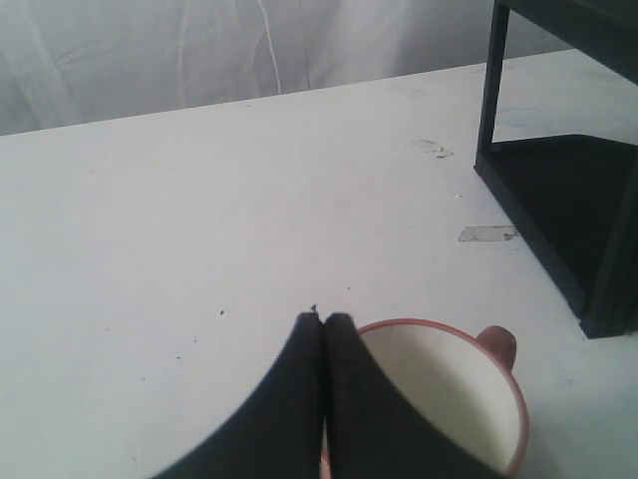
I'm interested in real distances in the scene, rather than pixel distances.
Let me check the distance from the spot at pixel (195, 201) to the spot at pixel (158, 70).
=> Approximately 33.6 centimeters.
What is the depth value of the spot at pixel (158, 70)?
=> Approximately 74.5 centimeters.
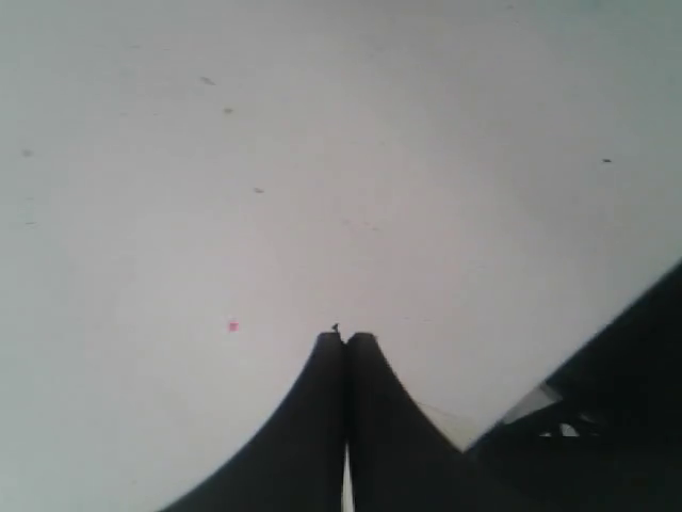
Let me check the distance from the spot at pixel (474, 345) to the spot at pixel (218, 313).
=> Approximately 16.0 centimeters.
What is the depth value of the spot at pixel (463, 126)?
=> Approximately 32.0 centimeters.
